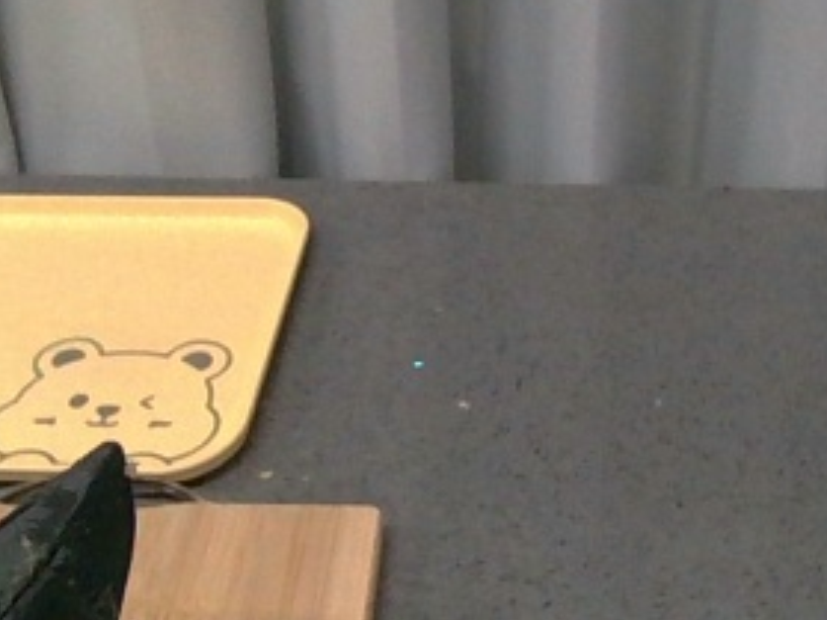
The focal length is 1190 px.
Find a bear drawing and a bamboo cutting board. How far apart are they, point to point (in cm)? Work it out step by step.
Bear drawing: pixel (143, 401), depth ≈ 54.3 cm
Bamboo cutting board: pixel (289, 574), depth ≈ 43.9 cm
Offset across the image ≈ 9.7 cm
Depth offset = 54.3 - 43.9 = 10.4 cm
Distance = √(offset across the image² + depth offset²) = √(9.7² + 10.4²) = 14.2 cm
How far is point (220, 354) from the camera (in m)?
0.575
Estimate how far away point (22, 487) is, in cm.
48.9
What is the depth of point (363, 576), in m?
0.437
